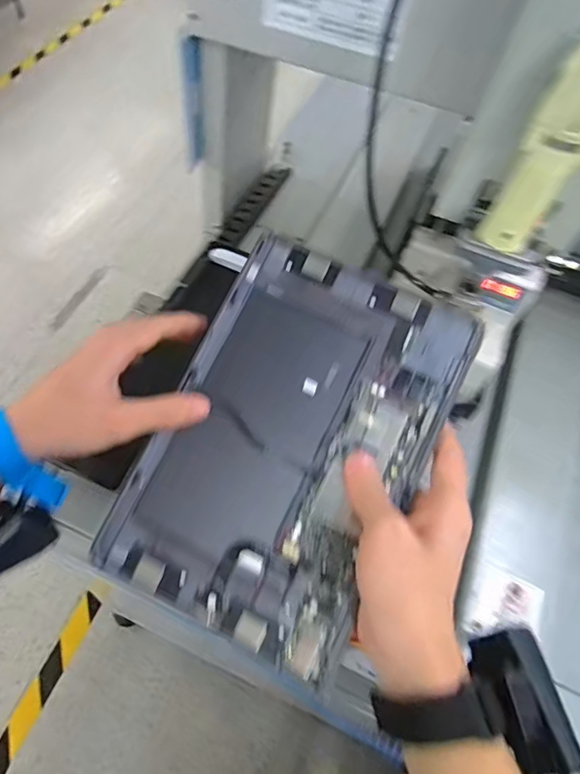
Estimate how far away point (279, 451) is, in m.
0.339
